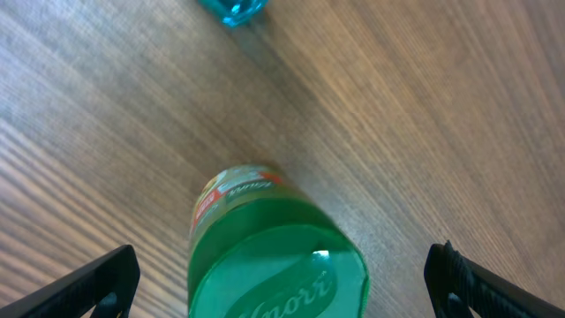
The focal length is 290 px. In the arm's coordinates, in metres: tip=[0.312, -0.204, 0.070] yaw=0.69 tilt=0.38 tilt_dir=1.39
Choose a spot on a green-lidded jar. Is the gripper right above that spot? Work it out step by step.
Green-lidded jar: pixel (277, 268)
Going straight down, the gripper lands at: (280, 261)
Error right in the picture ~ -0.003 m
Error up in the picture ~ 0.000 m
Picture right, in the arm's axes = (cos(yaw), sin(yaw)) = (cos(0.69), sin(0.69)) = (0.771, 0.637)
Picture up, in the arm's axes = (-sin(yaw), cos(yaw)) = (-0.637, 0.771)
Move = error right * picture right + error up * picture up = -0.003 * (0.771, 0.637) + 0.000 * (-0.637, 0.771) = (-0.002, -0.002) m
Goal = tip + move = (0.312, -0.204) + (-0.002, -0.002) = (0.310, -0.206) m
Distance to move = sqrt((-0.002)**2 + (-0.002)**2) = 0.003 m
Lined up (within 0.02 m)? 0.003 < 0.02, so yes
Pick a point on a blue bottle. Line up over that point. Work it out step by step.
Blue bottle: pixel (240, 14)
Going straight down, the gripper lands at: (280, 261)
Error right in the picture ~ -0.001 m
Error up in the picture ~ 0.093 m
Picture right, in the arm's axes = (cos(yaw), sin(yaw)) = (cos(0.69), sin(0.69)) = (0.771, 0.637)
Picture up, in the arm's axes = (-sin(yaw), cos(yaw)) = (-0.637, 0.771)
Move = error right * picture right + error up * picture up = -0.001 * (0.771, 0.637) + 0.093 * (-0.637, 0.771) = (-0.060, 0.071) m
Goal = tip + move = (0.312, -0.204) + (-0.060, 0.071) = (0.252, -0.133) m
Distance to move = sqrt((-0.060)**2 + 0.071**2) = 0.093 m
Lined up before moving (within 0.02 m)? 0.093 >= 0.02, so no
